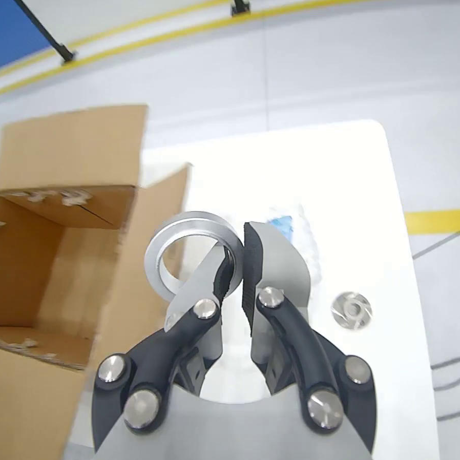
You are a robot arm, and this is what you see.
Width across the small round metal disc, please.
A. 3.1 cm
B. 10.5 cm
C. 5.7 cm
D. 1.7 cm
C.
Range to the white desk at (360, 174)?
A. 19.1 cm
B. 28.9 cm
C. 43.9 cm
C.
Which is the more distant of the small round metal disc and the open brown cardboard box?
A. the open brown cardboard box
B. the small round metal disc
A.
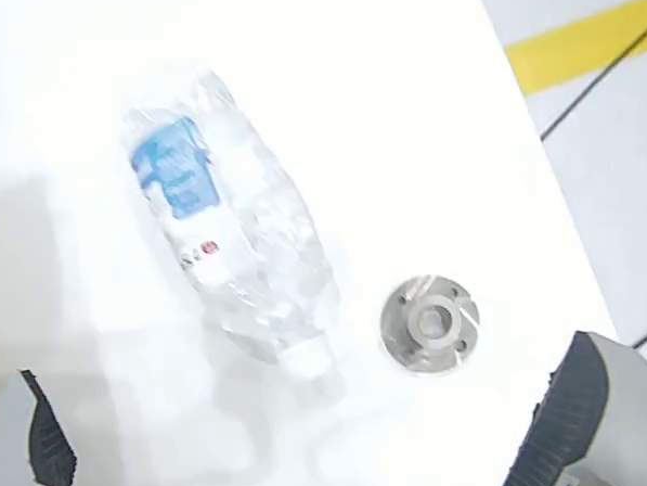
Width across the plastic bottle, please.
A. 1.9 cm
B. 7.7 cm
C. 4.8 cm
D. 3.0 cm
B.
Range to the plastic bottle?
A. 27.5 cm
B. 18.6 cm
C. 12.6 cm
A.
